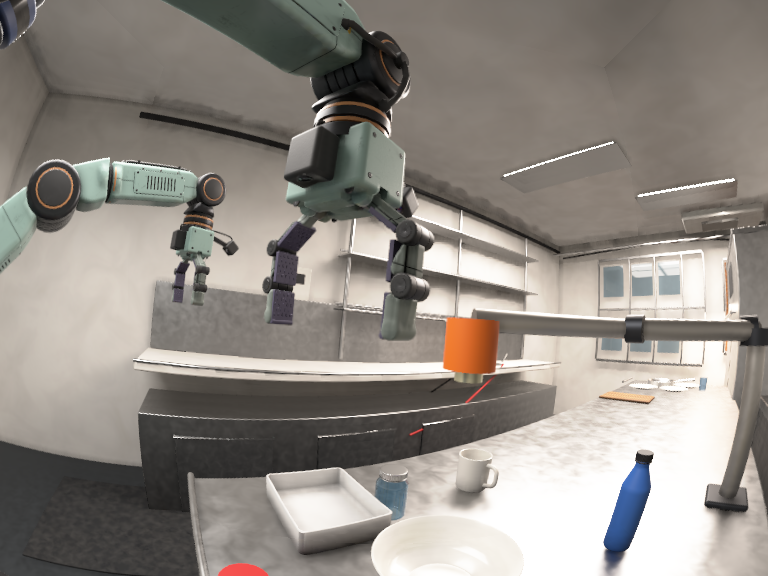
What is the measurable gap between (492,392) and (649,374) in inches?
96.45

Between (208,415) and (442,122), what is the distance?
2421mm

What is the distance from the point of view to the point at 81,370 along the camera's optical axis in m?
1.498

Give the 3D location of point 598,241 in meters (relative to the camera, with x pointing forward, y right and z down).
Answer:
(4.163, 3.244, -0.703)

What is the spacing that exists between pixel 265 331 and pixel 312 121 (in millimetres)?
1608

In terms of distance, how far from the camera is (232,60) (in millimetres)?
1481

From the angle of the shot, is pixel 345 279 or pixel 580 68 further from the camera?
pixel 345 279

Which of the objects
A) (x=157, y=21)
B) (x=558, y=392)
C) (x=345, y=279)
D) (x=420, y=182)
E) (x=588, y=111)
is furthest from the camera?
(x=558, y=392)

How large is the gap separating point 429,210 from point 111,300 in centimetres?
291.3

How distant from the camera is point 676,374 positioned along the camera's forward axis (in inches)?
114.09

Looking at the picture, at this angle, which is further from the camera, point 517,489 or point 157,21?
point 157,21

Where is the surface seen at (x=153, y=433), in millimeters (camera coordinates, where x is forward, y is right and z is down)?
(1320, -1235, 780)

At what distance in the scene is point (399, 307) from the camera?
0.186 meters

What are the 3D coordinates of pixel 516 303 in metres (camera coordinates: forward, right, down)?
(3.983, 1.715, 0.201)

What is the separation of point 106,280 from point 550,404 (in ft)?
14.746

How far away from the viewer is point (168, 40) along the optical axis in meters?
1.201

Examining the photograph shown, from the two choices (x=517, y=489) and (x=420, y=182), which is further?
(x=420, y=182)

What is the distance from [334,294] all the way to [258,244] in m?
0.729

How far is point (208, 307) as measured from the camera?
6.677 ft

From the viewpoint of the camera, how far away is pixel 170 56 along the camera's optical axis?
1337mm

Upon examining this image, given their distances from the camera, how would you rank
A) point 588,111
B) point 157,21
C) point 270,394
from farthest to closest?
1. point 270,394
2. point 588,111
3. point 157,21

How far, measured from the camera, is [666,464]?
2.094 feet

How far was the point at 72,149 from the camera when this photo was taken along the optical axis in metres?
1.446
